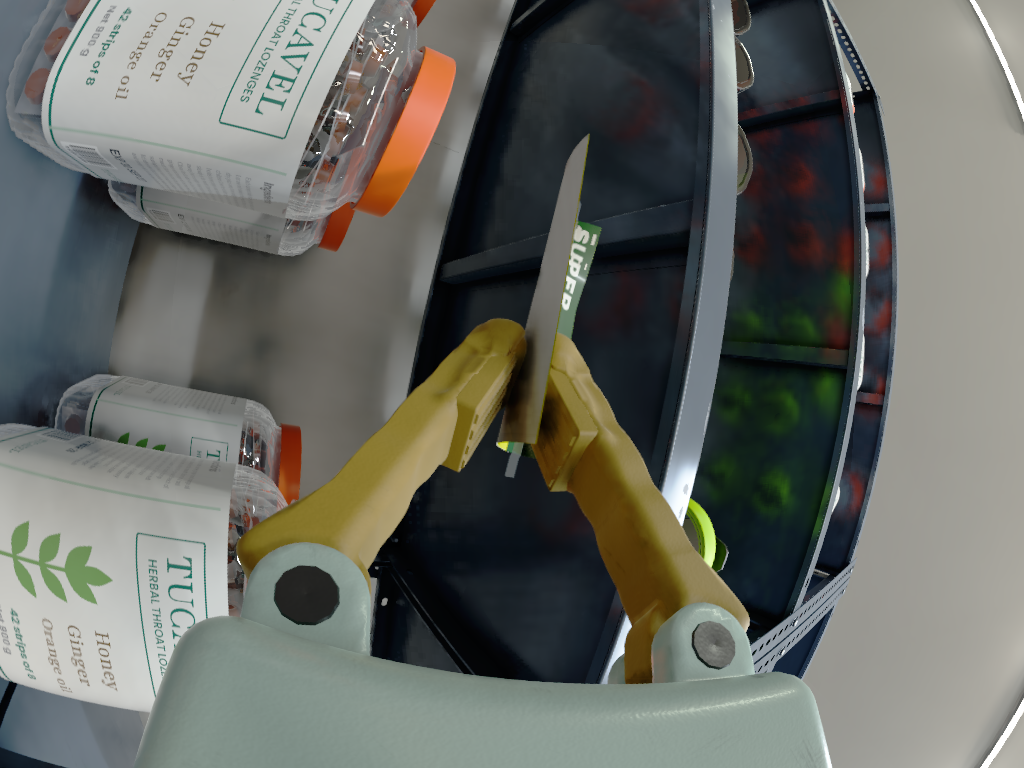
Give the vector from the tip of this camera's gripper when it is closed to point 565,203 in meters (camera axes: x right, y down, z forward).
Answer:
(0.015, -0.050, -0.009)

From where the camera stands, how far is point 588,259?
18.3 centimetres

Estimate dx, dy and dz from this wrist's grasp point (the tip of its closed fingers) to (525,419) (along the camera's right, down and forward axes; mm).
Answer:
(1, 15, -24)

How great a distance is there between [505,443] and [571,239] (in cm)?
7.2

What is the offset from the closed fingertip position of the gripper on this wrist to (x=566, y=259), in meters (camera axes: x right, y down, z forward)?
(0.013, -0.028, -0.020)

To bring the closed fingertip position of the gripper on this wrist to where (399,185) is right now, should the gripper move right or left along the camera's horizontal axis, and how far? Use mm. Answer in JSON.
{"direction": "left", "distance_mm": 62}

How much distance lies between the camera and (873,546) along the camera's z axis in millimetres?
1151

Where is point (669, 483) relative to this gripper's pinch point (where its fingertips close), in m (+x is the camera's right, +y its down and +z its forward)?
(0.083, 0.060, 0.084)

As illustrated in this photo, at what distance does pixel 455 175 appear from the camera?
61.6 cm

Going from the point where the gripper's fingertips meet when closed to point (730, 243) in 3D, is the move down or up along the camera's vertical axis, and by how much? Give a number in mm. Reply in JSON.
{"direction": "up", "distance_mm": 78}

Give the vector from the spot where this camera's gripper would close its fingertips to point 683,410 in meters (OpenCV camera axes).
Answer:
(0.089, 0.020, 0.083)

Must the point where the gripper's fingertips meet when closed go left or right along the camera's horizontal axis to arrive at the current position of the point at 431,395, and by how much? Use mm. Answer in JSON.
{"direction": "left", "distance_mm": 20}

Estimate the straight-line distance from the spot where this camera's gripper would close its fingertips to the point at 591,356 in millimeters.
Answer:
195

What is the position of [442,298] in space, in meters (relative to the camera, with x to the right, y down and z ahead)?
(-0.091, -0.112, 0.561)

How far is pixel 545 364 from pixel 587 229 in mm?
99

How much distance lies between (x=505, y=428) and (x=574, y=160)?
0.293 feet

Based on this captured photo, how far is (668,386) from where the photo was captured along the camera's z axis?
0.742 ft

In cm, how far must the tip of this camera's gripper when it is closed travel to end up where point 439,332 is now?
44.4

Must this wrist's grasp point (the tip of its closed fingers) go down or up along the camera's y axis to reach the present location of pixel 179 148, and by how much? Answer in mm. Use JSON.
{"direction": "up", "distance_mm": 99}

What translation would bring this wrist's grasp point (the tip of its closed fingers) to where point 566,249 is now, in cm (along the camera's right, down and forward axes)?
(1.3, -3.1, -1.9)
